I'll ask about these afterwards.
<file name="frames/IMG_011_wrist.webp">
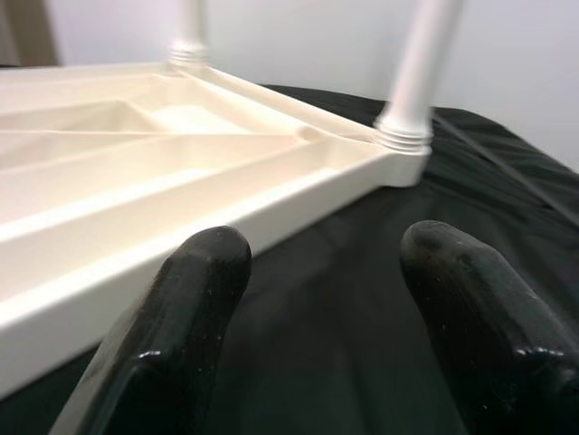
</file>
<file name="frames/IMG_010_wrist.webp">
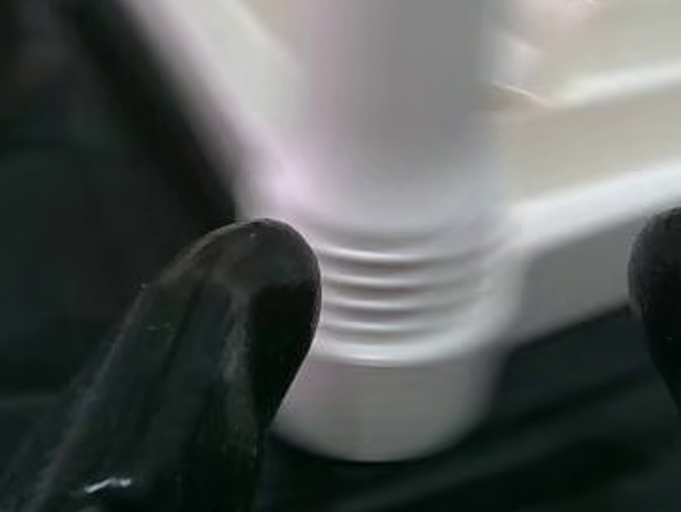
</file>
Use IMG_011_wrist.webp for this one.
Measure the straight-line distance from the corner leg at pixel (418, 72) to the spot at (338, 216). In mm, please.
129 millimeters

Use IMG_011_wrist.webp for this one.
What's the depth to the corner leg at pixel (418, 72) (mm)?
288 millimeters

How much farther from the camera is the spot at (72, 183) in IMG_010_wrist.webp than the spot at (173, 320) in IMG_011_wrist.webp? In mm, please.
168 millimeters

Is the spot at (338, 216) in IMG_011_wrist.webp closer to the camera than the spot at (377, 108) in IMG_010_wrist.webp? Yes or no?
no

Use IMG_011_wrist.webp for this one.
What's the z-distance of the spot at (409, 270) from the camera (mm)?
94 millimeters

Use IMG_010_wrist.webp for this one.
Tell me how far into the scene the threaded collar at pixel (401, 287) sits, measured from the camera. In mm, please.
124 millimeters

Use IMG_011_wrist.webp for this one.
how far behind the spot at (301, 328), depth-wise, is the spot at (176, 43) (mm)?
283 millimeters

